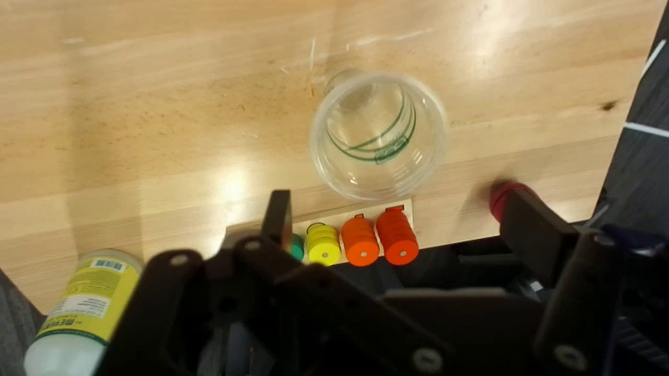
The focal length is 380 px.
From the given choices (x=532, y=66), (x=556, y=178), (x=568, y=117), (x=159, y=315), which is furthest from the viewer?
(x=556, y=178)

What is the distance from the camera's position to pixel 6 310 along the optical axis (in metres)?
1.681

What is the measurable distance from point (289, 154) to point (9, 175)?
26.8 centimetres

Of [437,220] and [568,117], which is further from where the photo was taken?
[437,220]

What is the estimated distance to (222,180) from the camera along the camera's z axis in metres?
0.400

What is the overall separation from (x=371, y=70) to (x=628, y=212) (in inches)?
68.21

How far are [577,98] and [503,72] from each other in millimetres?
94

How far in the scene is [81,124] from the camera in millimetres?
348

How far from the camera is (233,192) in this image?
0.411 metres

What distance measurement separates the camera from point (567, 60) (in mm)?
372

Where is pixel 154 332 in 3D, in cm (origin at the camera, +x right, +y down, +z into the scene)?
(-3.9, 3.2, 8.1)

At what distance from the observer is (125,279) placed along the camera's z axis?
41.6 cm

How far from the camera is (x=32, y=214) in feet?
1.294

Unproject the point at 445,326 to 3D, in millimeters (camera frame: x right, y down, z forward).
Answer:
(24, 32, 86)

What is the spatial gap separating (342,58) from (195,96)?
0.451ft

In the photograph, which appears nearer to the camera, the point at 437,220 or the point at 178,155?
the point at 178,155

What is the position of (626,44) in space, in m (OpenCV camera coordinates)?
(0.281, -0.136, 0.371)

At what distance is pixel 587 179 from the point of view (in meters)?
0.463

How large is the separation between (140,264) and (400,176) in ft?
1.052

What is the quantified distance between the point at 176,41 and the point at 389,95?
194mm

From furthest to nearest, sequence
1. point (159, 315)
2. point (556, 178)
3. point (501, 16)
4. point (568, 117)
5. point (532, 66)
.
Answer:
point (556, 178) > point (568, 117) > point (532, 66) > point (501, 16) > point (159, 315)

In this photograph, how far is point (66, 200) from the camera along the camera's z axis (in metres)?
0.391

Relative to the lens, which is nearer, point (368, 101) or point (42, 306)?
point (368, 101)
